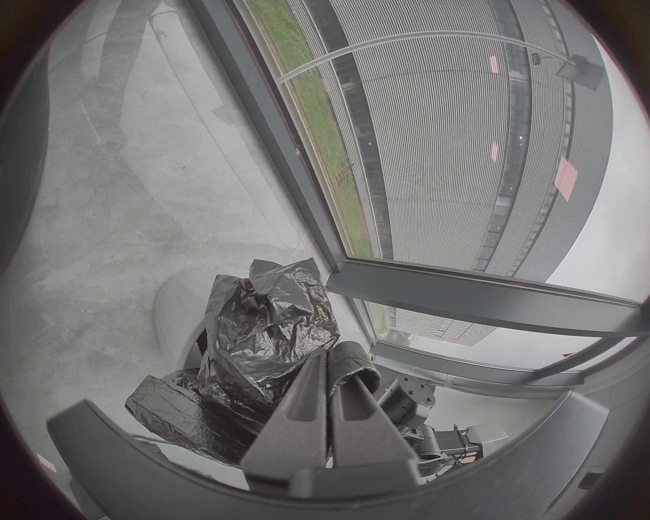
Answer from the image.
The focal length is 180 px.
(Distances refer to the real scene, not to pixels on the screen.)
distance from point (233, 159) to point (211, 151) is roughly 0.055 metres
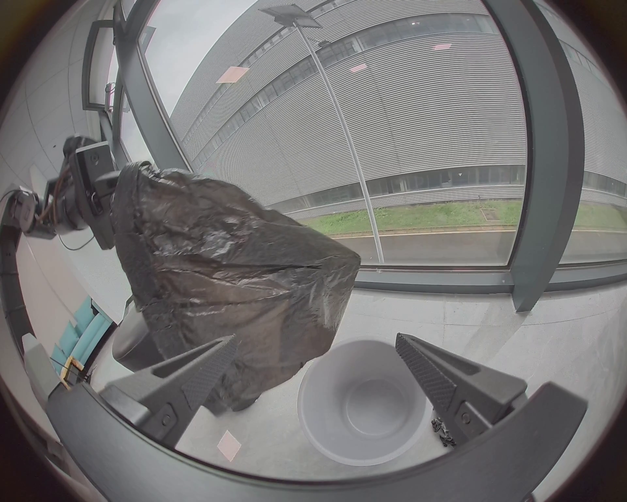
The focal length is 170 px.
distance from point (426, 257) to point (388, 152) is roughly 0.392 metres
